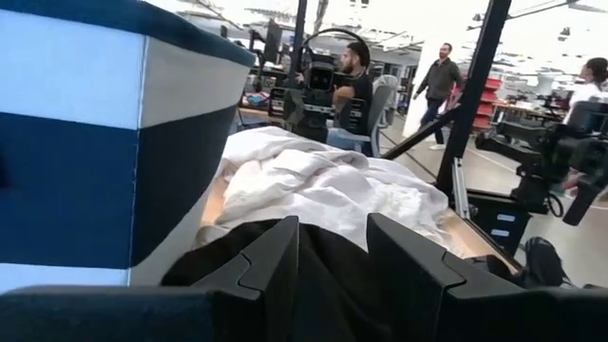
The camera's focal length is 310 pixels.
Along the tool axis, the white garment located at (311, 180) sits beyond the tool tip by 42.4 centimetres.
The along-axis distance from the fingertips to the striped navy bin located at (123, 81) works out to 2.1 centimetres.
Aligning the fingers with the striped navy bin, as seen in the wrist camera, takes a vertical move of 4.9 centimetres up.
